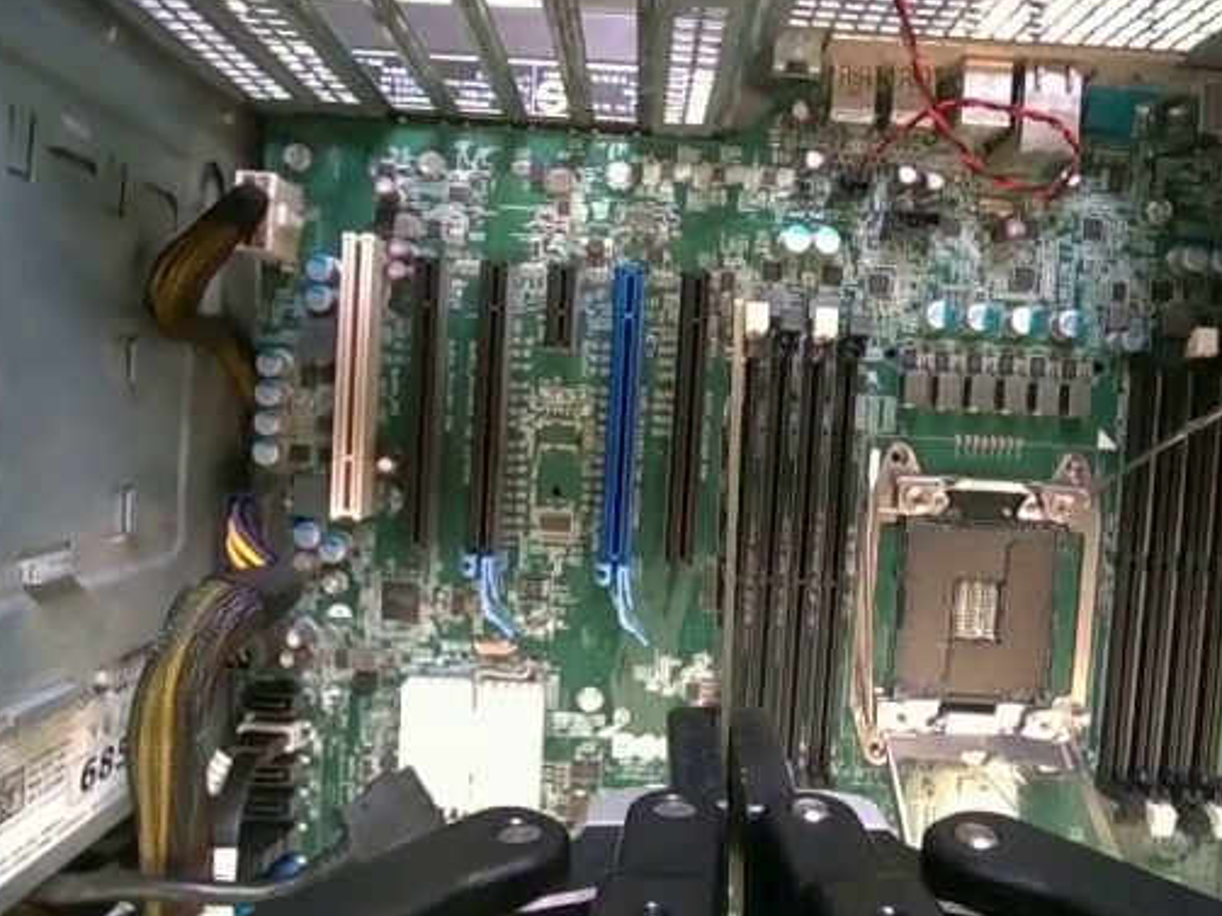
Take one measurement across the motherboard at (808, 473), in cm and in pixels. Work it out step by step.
Real size ≈ 27.4 cm
Opposite edges: (252, 448), (1136, 488)
Apparent size = sqrt((1136 - 252)^2 + (488 - 448)^2) = 885 px
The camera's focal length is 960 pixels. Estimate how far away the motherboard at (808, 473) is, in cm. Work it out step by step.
Depth = focal length * real size / apparent size = 960 * 27.4 / 885 = 29.7 cm
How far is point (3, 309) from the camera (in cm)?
19.0
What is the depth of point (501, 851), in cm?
9.8
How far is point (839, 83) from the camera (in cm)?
27.9
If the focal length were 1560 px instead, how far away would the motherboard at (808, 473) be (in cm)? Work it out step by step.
Depth = focal length * real size / apparent size = 1560 * 27.4 / 885 = 48.3 cm
